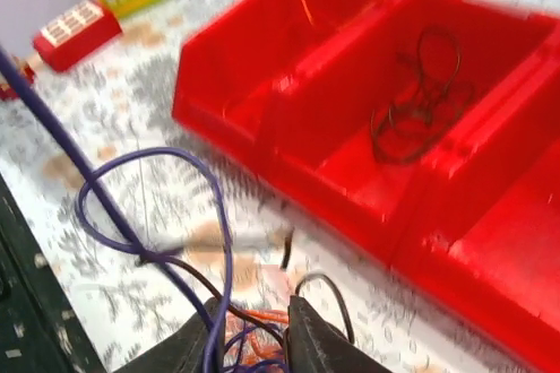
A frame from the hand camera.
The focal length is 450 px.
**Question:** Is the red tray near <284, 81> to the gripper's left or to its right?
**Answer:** right

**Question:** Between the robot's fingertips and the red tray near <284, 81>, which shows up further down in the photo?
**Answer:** the robot's fingertips

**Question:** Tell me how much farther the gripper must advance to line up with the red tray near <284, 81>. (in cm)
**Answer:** approx. 19.6 cm

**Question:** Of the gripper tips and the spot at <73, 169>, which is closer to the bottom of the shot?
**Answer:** the gripper tips

